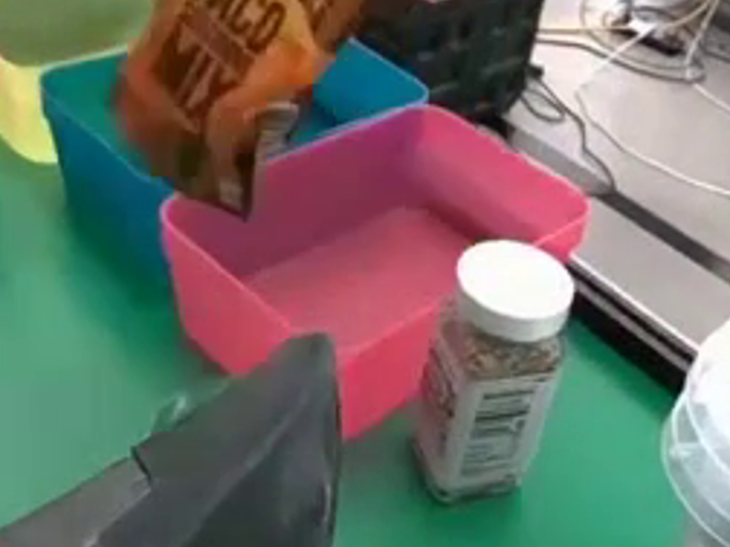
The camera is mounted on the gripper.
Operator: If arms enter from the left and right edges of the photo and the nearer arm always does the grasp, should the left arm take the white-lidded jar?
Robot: no
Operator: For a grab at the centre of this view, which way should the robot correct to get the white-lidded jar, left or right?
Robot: right
